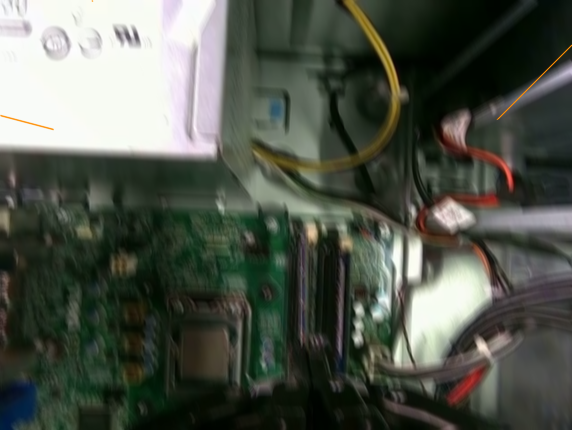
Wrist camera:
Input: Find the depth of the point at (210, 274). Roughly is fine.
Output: 227 millimetres
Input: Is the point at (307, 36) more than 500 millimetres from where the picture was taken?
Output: no
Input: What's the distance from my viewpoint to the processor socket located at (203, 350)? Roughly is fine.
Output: 220 millimetres
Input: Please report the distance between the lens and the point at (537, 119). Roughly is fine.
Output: 162 millimetres
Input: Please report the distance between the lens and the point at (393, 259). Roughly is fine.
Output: 240 millimetres
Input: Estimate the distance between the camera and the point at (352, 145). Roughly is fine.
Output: 241 millimetres
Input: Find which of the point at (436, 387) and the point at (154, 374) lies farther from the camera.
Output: the point at (154, 374)
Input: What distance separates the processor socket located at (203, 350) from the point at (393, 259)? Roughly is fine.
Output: 137 millimetres
